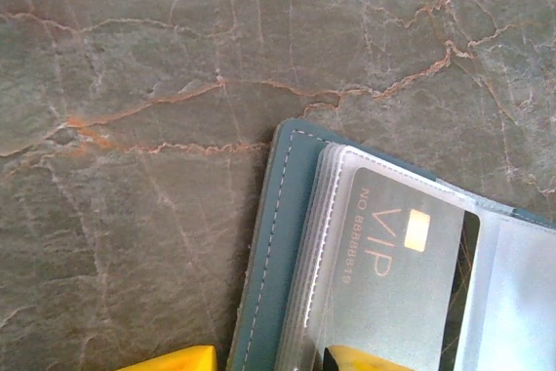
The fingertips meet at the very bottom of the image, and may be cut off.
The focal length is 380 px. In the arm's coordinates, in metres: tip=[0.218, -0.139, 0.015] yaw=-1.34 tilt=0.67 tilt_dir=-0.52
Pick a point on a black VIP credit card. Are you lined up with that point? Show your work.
Black VIP credit card: pixel (404, 266)
Spot straight below the gripper: (263, 367)
Gap right in the picture ~ 0.040 m
Gap up in the picture ~ 0.023 m
Picture right, in the arm's axes = (cos(yaw), sin(yaw)) = (cos(-1.34), sin(-1.34)) = (0.229, -0.973)
Picture up, in the arm's axes = (-sin(yaw), cos(yaw)) = (0.973, 0.229)
Move = gap right * picture right + gap up * picture up = 0.040 * (0.229, -0.973) + 0.023 * (0.973, 0.229) = (0.032, -0.034) m
Target = tip + move = (0.218, -0.139) + (0.032, -0.034) = (0.250, -0.173) m
Distance to move = sqrt(0.032**2 + (-0.034)**2) = 0.047 m
Lined up (within 0.02 m)? 0.047 >= 0.02, so no
